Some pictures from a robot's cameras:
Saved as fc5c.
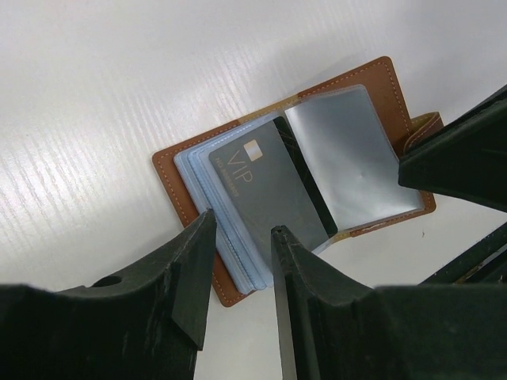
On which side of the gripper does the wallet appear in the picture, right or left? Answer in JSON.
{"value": "right"}
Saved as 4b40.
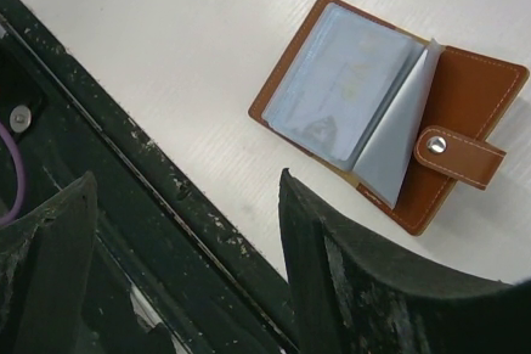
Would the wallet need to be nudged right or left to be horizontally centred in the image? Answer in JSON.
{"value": "left"}
